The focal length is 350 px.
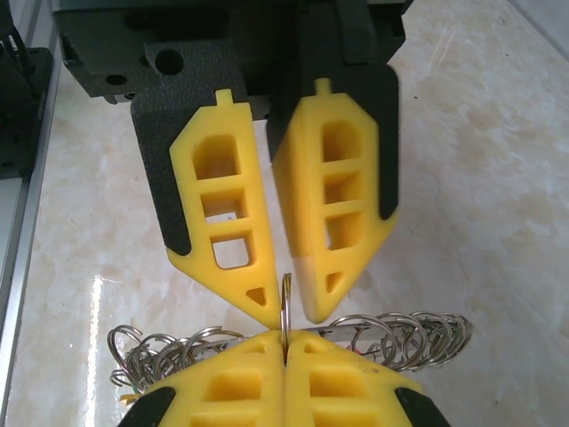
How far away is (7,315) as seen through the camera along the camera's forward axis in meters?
0.277

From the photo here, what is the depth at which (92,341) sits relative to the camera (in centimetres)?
27.1

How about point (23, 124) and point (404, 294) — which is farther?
point (23, 124)

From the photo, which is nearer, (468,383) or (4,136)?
(468,383)

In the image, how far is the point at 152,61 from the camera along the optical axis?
0.259 ft

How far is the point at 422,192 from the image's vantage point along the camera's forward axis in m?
0.369

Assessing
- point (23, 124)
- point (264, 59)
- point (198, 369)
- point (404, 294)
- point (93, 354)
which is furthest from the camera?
point (23, 124)

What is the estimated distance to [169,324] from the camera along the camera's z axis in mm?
282

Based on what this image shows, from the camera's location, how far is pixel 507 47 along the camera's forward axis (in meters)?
0.524

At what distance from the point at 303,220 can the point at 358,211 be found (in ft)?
0.050

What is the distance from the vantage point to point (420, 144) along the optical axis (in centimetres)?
40.6

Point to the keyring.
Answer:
(286, 294)

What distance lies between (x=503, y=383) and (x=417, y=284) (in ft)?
0.324

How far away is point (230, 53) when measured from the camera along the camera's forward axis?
8.2 centimetres

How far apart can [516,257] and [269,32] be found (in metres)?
0.348

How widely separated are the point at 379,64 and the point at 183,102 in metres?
0.049

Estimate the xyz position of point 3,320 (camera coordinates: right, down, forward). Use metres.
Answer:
(-0.224, 0.082, 0.275)

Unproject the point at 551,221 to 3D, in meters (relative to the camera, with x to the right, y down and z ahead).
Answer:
(0.279, 0.005, 0.361)
